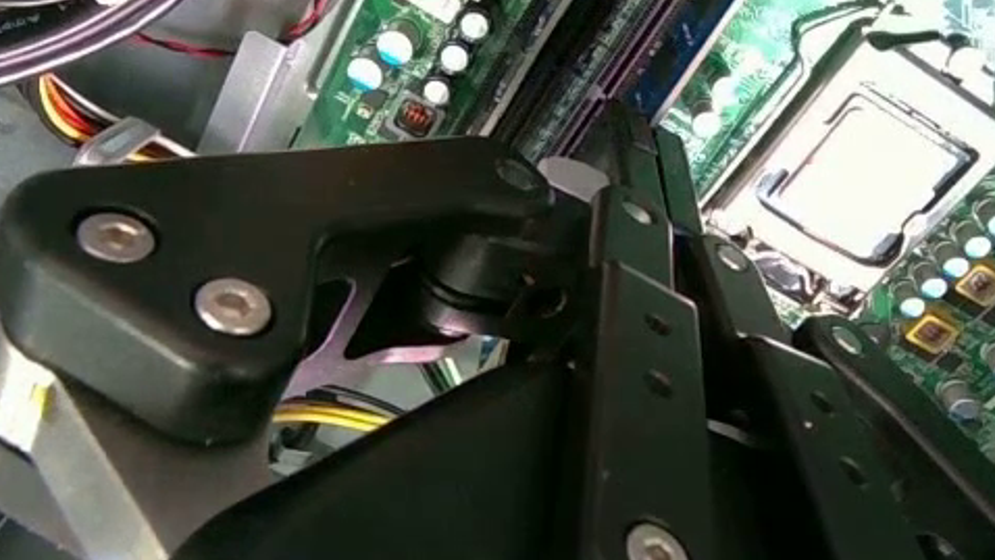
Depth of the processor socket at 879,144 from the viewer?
Roughly 18.8 centimetres.
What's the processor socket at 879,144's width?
Roughly 5.5 centimetres.
